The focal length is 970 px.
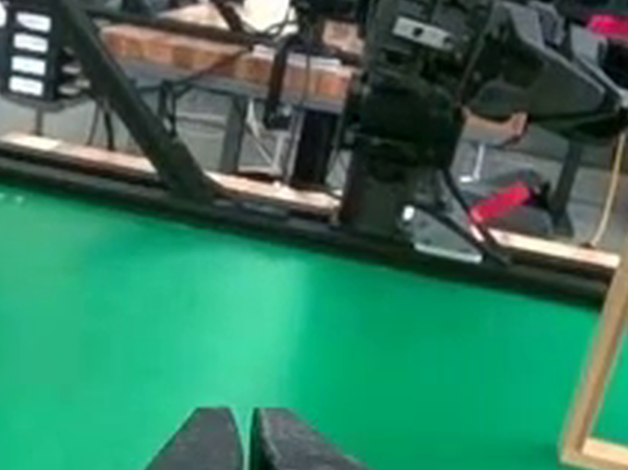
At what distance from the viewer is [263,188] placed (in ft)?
2.83

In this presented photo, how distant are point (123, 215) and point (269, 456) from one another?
69.3 centimetres

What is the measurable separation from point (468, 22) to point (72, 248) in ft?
0.99

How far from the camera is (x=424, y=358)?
2.009 feet

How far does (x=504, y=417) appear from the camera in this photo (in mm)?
555

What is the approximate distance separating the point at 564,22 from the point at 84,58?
35.7cm

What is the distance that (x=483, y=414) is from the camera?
0.55 meters

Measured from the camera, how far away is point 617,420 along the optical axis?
586 millimetres

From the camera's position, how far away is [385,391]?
557 mm

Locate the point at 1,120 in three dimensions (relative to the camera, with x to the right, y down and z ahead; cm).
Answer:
(-30.7, -11.3, 93.5)

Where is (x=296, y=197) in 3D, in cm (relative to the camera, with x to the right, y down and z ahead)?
(-1.8, -3.0, 83.6)

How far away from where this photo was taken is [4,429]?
0.43m

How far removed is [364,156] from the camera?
0.77 meters

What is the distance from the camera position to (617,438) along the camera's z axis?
1.846 feet

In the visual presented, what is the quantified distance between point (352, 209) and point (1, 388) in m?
0.38

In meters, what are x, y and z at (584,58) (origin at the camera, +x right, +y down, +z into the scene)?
(0.145, -0.096, 0.570)
